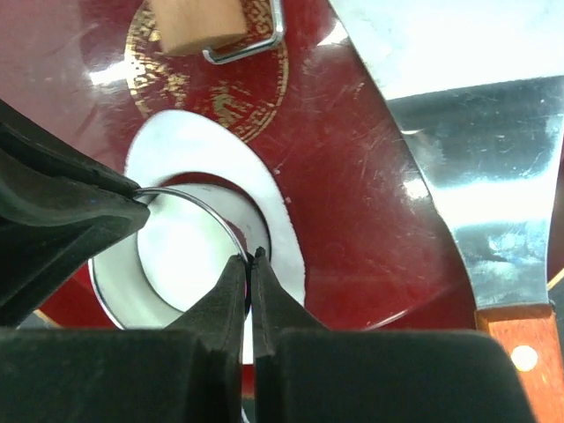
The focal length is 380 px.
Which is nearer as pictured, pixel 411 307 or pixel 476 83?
pixel 476 83

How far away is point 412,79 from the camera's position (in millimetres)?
136

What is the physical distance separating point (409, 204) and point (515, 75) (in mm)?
57

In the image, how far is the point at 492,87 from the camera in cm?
13.1

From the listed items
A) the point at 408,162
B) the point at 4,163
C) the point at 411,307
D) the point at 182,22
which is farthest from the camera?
the point at 411,307

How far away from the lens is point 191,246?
0.160 metres

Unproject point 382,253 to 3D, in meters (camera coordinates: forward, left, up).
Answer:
(0.170, -0.043, -0.018)

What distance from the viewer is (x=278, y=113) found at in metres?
0.157

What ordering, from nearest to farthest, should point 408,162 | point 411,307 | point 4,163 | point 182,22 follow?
point 4,163 → point 182,22 → point 408,162 → point 411,307

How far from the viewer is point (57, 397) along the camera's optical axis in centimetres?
2.9

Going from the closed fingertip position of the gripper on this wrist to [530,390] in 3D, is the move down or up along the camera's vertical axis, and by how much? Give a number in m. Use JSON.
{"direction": "down", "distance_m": 0.041}

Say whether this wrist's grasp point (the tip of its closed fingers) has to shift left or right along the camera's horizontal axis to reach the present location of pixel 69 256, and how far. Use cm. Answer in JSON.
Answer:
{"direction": "left", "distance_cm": 5.3}

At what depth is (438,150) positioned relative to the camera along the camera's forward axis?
0.442ft

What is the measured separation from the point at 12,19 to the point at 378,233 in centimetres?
19.0

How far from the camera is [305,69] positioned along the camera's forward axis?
0.489ft

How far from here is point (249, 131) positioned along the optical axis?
0.530 feet

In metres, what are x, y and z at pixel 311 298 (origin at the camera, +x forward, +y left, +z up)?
(0.184, -0.014, -0.042)

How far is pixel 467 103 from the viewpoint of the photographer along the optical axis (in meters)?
0.132

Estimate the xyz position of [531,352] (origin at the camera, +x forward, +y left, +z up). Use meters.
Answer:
(0.130, -0.082, -0.047)

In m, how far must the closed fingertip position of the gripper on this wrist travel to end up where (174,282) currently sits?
0.036

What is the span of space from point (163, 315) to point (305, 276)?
6.7 cm

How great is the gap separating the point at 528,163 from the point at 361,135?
56 millimetres

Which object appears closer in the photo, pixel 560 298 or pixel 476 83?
pixel 476 83

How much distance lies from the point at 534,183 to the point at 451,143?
1.12 inches

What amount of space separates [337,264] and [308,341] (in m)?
0.144

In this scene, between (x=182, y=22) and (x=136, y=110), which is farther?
(x=136, y=110)

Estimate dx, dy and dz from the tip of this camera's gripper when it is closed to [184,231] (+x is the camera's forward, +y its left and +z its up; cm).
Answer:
(1.0, 2.2, 1.1)
